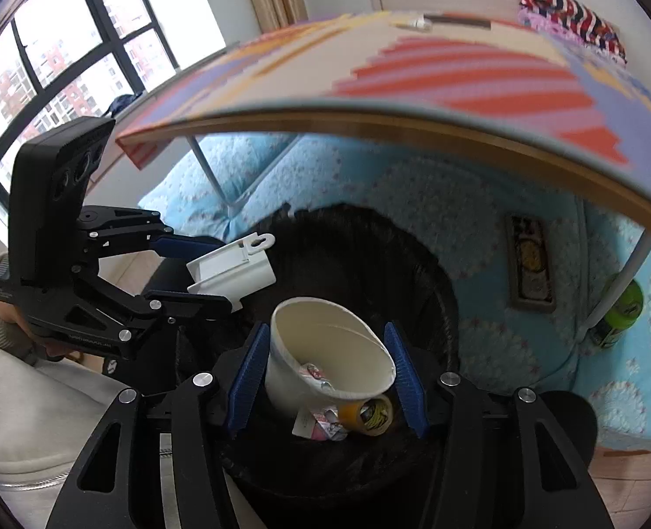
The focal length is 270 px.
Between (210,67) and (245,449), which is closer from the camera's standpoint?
(245,449)

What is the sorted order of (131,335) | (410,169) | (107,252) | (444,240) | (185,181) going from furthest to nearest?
(185,181) → (410,169) → (444,240) → (107,252) → (131,335)

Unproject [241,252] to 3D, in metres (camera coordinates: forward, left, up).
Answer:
(0.176, 0.057, 0.008)

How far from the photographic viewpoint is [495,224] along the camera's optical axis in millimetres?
346

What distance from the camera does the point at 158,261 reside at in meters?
1.242

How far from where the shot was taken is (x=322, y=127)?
130 mm

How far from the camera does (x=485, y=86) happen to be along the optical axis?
109 millimetres

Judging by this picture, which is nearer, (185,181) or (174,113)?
(174,113)

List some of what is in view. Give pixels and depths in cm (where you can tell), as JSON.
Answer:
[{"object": "green can", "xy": [616, 312]}, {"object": "pink-and-white blister pack", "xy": [319, 423], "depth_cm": 27.4}, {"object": "white cardboard tube", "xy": [327, 356]}]

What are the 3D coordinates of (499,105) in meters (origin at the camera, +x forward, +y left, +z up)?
(0.095, -0.086, 0.080)

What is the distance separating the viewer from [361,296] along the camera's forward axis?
25.8 cm

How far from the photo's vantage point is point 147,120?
0.894 feet

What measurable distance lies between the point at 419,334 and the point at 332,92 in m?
0.175

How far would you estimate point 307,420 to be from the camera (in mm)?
281

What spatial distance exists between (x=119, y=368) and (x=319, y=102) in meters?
0.332

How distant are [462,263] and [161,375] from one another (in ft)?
1.284

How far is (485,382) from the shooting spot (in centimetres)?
26.3

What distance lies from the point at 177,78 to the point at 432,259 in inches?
67.14
